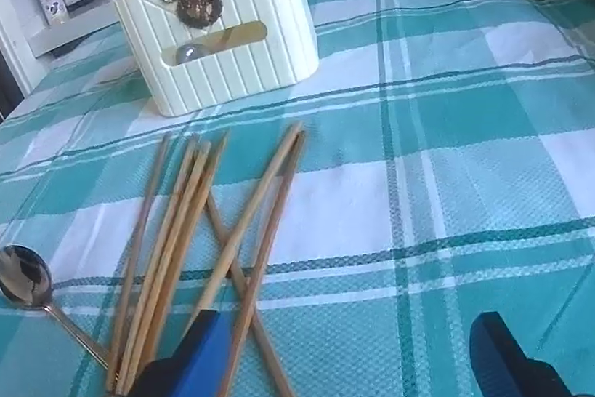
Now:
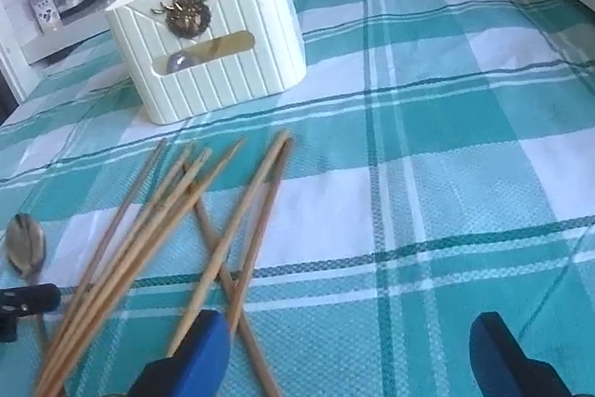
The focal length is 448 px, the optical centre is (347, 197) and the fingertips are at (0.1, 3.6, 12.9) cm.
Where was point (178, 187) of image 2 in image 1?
[187, 180]
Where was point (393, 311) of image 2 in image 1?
[413, 310]
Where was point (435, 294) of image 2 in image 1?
[457, 293]
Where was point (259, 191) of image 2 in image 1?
[271, 185]
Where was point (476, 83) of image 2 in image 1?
[493, 78]
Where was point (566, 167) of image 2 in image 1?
[587, 163]
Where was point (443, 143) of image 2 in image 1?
[461, 137]
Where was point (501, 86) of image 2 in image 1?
[519, 80]
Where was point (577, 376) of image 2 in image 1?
out of view
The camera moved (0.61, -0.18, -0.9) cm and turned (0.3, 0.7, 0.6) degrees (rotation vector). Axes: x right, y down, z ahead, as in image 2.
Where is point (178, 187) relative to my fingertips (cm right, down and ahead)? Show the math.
In image 1: (187, 180)
Lens distortion: small
With the camera's turn undone = (187, 180) rotated by (-0.3, -0.7, -0.6) degrees = (181, 184)
Shift in x = 181 − 178 = 3 px, too small to triangulate
Estimated depth ≈ 30.2 cm
Right of the camera ≈ -12.0 cm
Down from the camera ≈ -0.7 cm
Offset = (right, down, depth) − fingertips = (-12.0, -0.7, 30.2) − (0.1, 3.6, 12.9) = (-12.1, -4.3, 17.3) cm
Between the fingers? no
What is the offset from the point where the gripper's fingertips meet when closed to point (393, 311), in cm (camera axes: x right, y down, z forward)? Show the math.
In image 1: (413, 310)
Lens distortion: small
With the camera's turn undone = (413, 310) rotated by (-0.3, -0.7, -0.6) degrees = (409, 312)
Shift in x = 409 − 393 = 16 px
Pixels from centre = 409 − 347 = 62 px
Depth = (focal length × move right − pixels from centre × move ahead) ÷ shift = (448 × 0.61 − 62 × (-0.9)) ÷ 16 = (273.28 − (-55.8)) ÷ 16 = 329.08 ÷ 16 = 20.6 cm
Right of the camera ≈ 2.2 cm
Down from the camera ≈ 5.4 cm
Offset = (right, down, depth) − fingertips = (2.2, 5.4, 20.6) − (0.1, 3.6, 12.9) = (2.1, 1.8, 7.7) cm
Between the fingers? no
